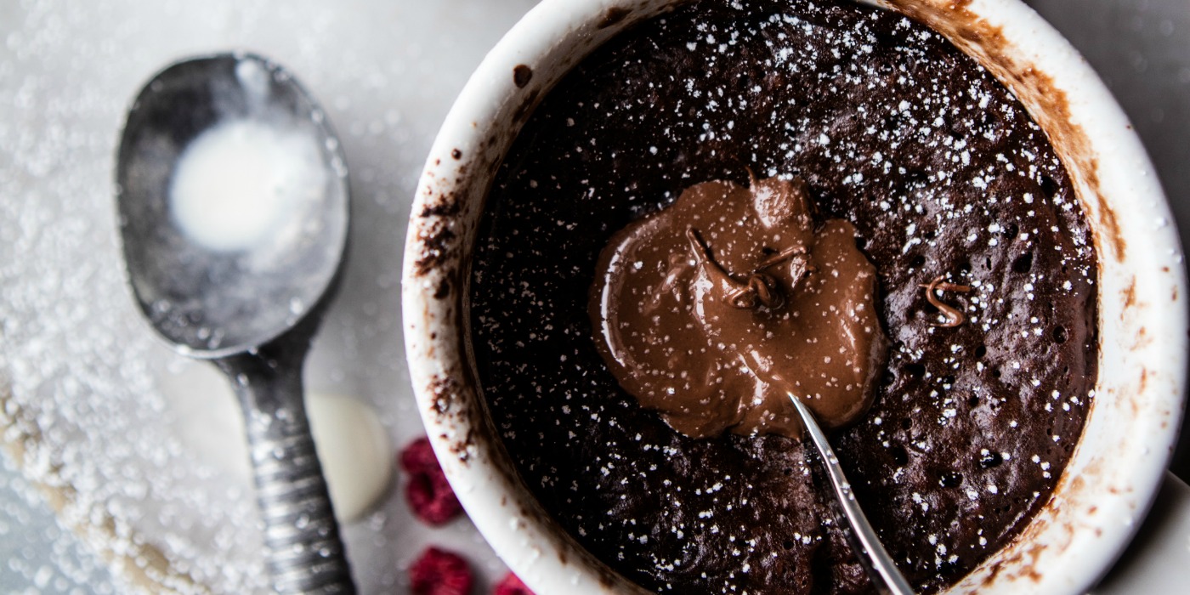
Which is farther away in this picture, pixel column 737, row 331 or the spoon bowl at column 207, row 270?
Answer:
The spoon bowl at column 207, row 270
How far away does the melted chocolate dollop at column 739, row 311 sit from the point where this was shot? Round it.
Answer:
~17 cm
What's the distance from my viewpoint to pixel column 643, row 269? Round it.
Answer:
~18 cm
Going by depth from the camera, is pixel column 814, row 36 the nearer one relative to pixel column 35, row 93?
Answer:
Yes
